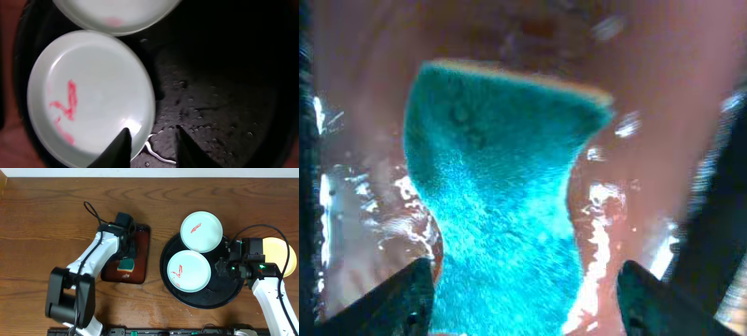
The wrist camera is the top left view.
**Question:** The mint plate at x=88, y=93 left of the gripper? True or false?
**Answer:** True

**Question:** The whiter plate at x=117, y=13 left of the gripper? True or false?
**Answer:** True

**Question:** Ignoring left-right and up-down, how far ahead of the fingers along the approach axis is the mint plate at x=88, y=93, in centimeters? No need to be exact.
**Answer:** 11 cm

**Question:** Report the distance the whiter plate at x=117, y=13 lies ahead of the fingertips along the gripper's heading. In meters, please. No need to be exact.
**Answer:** 0.13 m

